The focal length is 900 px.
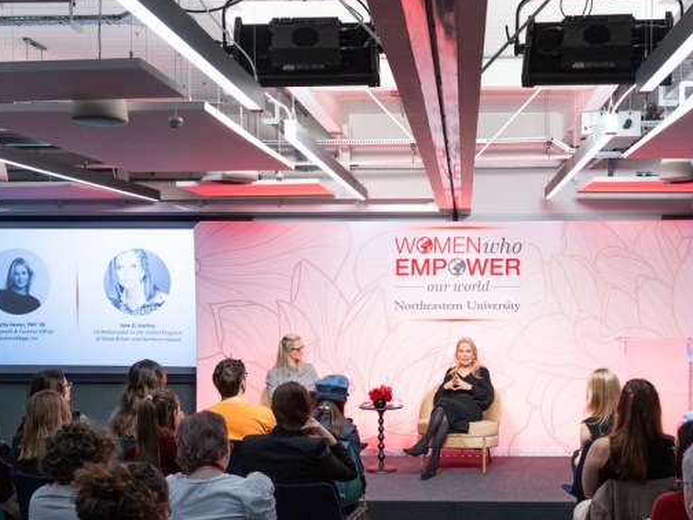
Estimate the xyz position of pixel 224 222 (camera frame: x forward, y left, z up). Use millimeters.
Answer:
(10187, 1331, 409)

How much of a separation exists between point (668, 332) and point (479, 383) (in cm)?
224

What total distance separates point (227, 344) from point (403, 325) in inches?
77.7

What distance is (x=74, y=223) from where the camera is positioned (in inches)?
419

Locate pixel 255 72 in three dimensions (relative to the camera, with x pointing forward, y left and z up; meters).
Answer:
(4.54, 0.44, 0.92)

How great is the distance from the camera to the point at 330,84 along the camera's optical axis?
4578 millimetres

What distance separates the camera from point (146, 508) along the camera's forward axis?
8.16ft

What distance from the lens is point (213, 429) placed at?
11.6 ft

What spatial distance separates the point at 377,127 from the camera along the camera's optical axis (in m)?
9.56

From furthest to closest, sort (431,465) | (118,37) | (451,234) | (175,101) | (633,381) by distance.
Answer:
(451,234), (431,465), (118,37), (175,101), (633,381)

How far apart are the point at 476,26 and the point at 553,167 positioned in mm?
6779

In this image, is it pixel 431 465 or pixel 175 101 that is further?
pixel 431 465

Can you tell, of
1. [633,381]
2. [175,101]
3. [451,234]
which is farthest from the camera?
[451,234]

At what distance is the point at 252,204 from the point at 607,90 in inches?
173

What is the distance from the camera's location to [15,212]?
35.8 feet

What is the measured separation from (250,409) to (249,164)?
1990mm

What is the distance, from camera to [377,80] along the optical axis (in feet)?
14.7

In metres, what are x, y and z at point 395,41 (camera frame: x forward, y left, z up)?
(3.09, -0.17, 0.74)

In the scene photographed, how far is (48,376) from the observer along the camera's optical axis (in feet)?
18.7

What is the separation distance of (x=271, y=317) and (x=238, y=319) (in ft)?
1.26

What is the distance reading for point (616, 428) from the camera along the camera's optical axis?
3787 mm

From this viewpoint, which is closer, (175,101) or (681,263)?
(175,101)

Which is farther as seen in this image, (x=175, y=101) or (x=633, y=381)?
(x=175, y=101)
